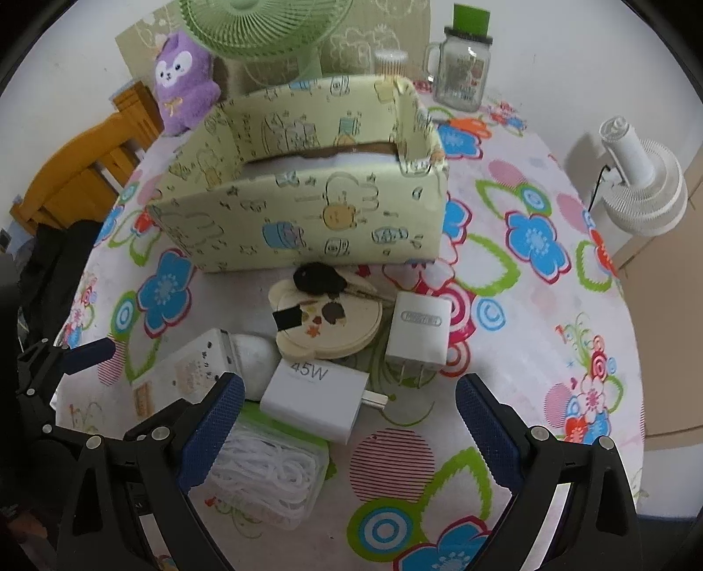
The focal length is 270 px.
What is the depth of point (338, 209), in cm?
14.8
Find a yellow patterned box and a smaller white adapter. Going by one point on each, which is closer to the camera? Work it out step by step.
Yellow patterned box: pixel (237, 207), depth ≈ 14.3 cm
Smaller white adapter: pixel (418, 340), depth ≈ 16.6 cm
Compare the depths: 14.3 < 16.6
Closer: yellow patterned box
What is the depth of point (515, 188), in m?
0.246
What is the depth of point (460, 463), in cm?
15.1
